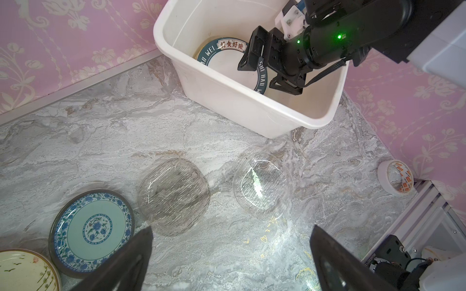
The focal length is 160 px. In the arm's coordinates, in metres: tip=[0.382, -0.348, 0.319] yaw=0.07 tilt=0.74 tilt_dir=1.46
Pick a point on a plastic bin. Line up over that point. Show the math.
Plastic bin: at (227, 105)
Spot straight below the gripper: (208, 200)
Error right in the picture ≈ 0.031 m
Error up in the picture ≈ 0.187 m
Picture right, in the arm's axes = (cos(yaw), sin(yaw)) = (cos(0.07), sin(0.07)) = (0.998, 0.070)
Picture up, in the arm's axes = (-sin(yaw), cos(yaw)) = (-0.070, 0.998)
Move = error right * picture right + error up * picture up = 0.031 * (0.998, 0.070) + 0.187 * (-0.070, 0.998) = (0.018, 0.189) m
Goal = tip + move = (0.382, -0.348) + (0.018, 0.189) = (0.400, -0.159) m
Distance to move = sqrt(0.018^2 + 0.189^2) = 0.190 m
Lined up before moving (within 0.02 m)? 0.190 >= 0.02, so no
